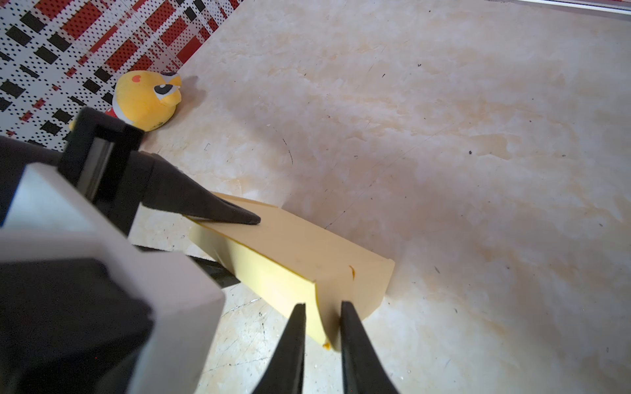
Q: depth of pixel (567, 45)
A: 25.4cm.
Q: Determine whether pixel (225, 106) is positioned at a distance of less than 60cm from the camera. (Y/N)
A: Y.
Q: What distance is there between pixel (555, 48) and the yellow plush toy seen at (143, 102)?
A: 58.1cm.
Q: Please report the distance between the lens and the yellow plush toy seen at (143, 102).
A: 36.9cm.
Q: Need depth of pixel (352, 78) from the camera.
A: 33.5cm.
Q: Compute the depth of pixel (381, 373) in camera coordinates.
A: 6.2cm.
